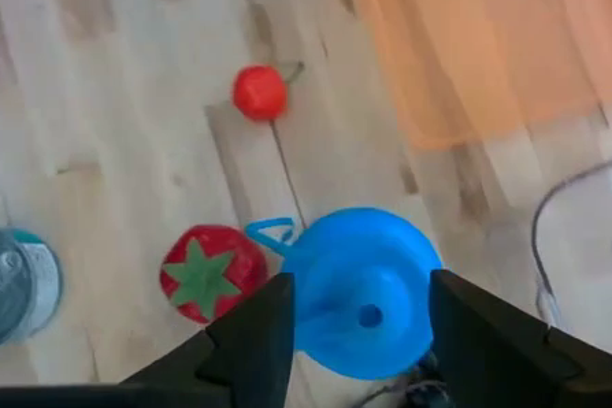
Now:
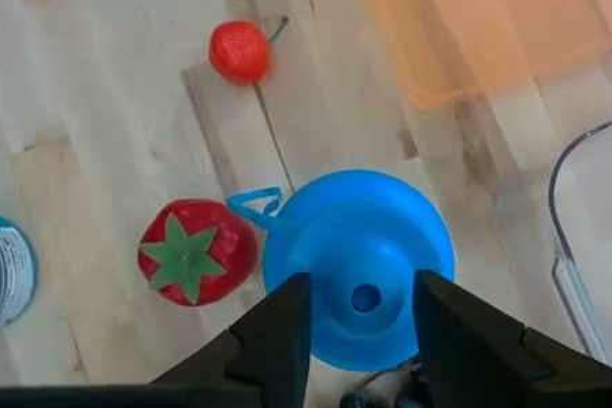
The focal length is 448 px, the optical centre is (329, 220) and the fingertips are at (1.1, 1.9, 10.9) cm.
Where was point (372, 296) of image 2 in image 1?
[376, 315]
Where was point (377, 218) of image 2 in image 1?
[380, 252]
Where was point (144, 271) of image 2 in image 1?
[165, 290]
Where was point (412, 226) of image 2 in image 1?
[411, 260]
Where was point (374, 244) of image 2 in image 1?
[377, 273]
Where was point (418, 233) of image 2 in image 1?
[415, 266]
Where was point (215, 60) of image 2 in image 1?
[238, 101]
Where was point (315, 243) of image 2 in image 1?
[326, 271]
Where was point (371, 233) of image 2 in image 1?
[375, 264]
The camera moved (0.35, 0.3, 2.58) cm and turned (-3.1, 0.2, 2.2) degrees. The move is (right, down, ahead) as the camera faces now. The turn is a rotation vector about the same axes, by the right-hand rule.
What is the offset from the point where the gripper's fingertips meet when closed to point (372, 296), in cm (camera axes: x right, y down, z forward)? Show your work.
Match in image 1: (376, 315)
Lens distortion: small
Corrected for the turn = (376, 315) rotated by (3.1, -0.2, -2.2) degrees = (377, 288)
Shift in y = 288 − 296 = -8 px, too small to triangulate
Depth by eye ≈ 10.9 cm
Right of the camera = (x − centre x) × depth / focal length = (372 − 329) × 10.9 / 448 = 1.0 cm
Down from the camera = (y − centre y) × depth / focal length = (296 − 220) × 10.9 / 448 = 1.8 cm
Offset = (right, down, depth) − fingertips = (1.0, 1.8, 10.9) − (1.1, 1.9, 10.9) = (-0.1, -0.1, 0.0) cm
Would the fingertips close on that exact spot? yes
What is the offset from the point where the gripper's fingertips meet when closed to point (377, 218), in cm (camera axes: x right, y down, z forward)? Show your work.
Match in image 1: (380, 252)
Lens distortion: small
Corrected for the turn = (380, 252) rotated by (3.1, -0.2, -2.2) degrees = (379, 226)
Shift in y = 226 − 218 = 8 px, too small to triangulate
Depth by eye ≈ 11.4 cm
Right of the camera = (x − centre x) × depth / focal length = (377 − 329) × 11.4 / 448 = 1.2 cm
Down from the camera = (y − centre y) × depth / focal length = (218 − 220) × 11.4 / 448 = -0.1 cm
Offset = (right, down, depth) − fingertips = (1.2, -0.1, 11.4) − (1.1, 1.9, 10.9) = (0.1, -2.0, 0.5) cm
Would the fingertips close on that exact spot? maybe
